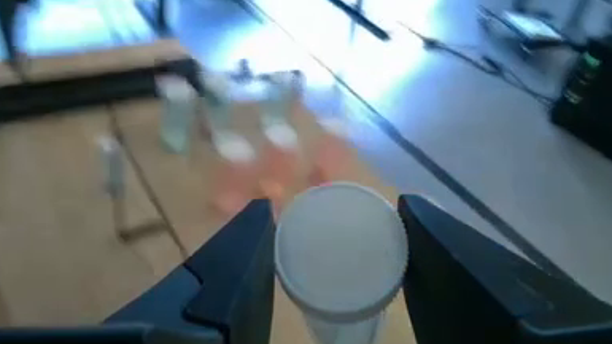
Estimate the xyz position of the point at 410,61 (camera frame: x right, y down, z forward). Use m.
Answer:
(0.635, -0.674, 3.104)

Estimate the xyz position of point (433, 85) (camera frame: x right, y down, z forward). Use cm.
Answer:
(71.8, -49.4, 290.9)

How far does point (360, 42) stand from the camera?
126.21 inches

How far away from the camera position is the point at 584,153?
262.5 centimetres

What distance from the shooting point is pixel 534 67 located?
3307 millimetres

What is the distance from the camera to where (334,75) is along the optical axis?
281.1cm

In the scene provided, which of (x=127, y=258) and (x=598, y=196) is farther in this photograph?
(x=598, y=196)

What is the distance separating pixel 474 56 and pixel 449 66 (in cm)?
26.0

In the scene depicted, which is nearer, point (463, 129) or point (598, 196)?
point (598, 196)

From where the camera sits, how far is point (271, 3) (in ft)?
11.297

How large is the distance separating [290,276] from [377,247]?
17mm

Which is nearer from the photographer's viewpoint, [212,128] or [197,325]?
[197,325]

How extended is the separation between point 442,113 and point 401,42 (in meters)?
0.831

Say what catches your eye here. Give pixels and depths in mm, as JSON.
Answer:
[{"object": "white-capped bottle", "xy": [339, 260], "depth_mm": 95}]

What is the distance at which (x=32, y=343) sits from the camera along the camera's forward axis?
0.036m

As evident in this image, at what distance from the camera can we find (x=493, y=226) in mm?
2060

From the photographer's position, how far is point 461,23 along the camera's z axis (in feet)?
12.143

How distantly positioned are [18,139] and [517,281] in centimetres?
70.6
